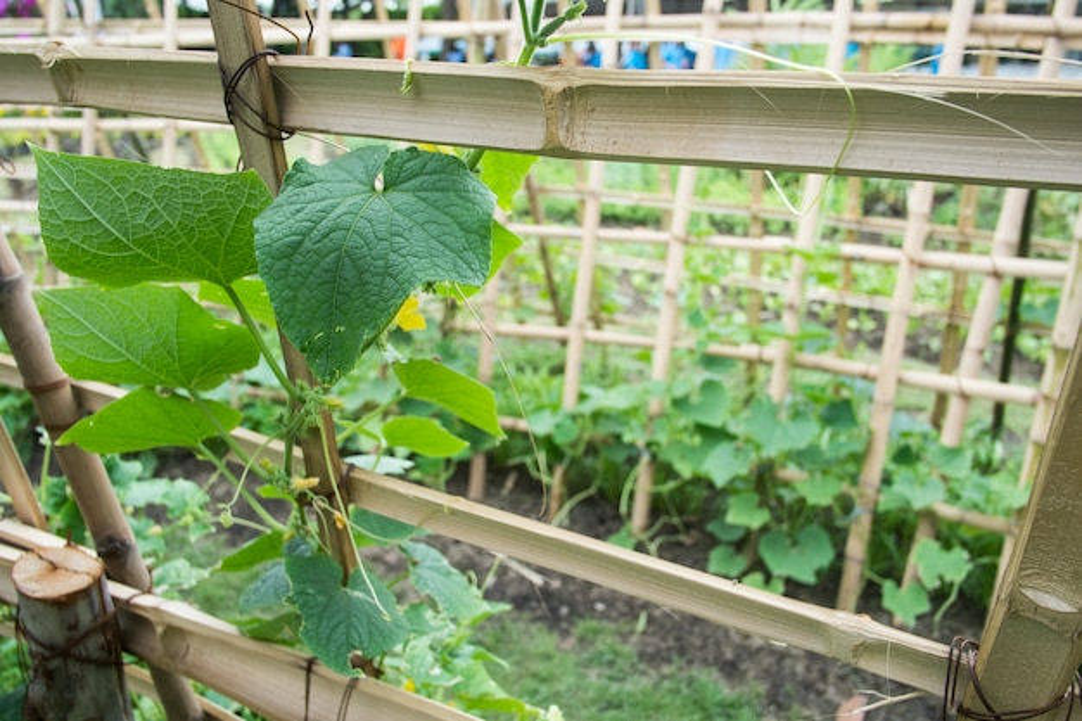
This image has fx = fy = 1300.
Operator: I need the actual distance from the bamboo pole at [579, 317] to the dry bamboo cane at [956, 301], not the on-screen one. [m] Reply in plain English.
Robot: The dry bamboo cane at [956, 301] lies at a distance from the bamboo pole at [579, 317] of about 0.89 m.
Operator: Work out how far the dry bamboo cane at [956, 301] is from the camera's viewpoint. [m] Reply in plain English.
Robot: The dry bamboo cane at [956, 301] is at a depth of 3.01 m.
Operator: Planning a pinch grasp on the dry bamboo cane at [956, 301]: how wide is it? [m] Reply in plain English.
Robot: The estimated width of the dry bamboo cane at [956, 301] is 0.03 m.
Operator: How far from the camera would you say the bamboo pole at [579, 317] is? [m] Reply in plain English.
Robot: The z-distance from the camera to the bamboo pole at [579, 317] is 3.21 m.
Operator: In this picture, how far from the camera is the vertical bamboo stake at [668, 305]? [m] Reply in plain English.
Robot: The distance between the camera and the vertical bamboo stake at [668, 305] comes out to 3.03 m.
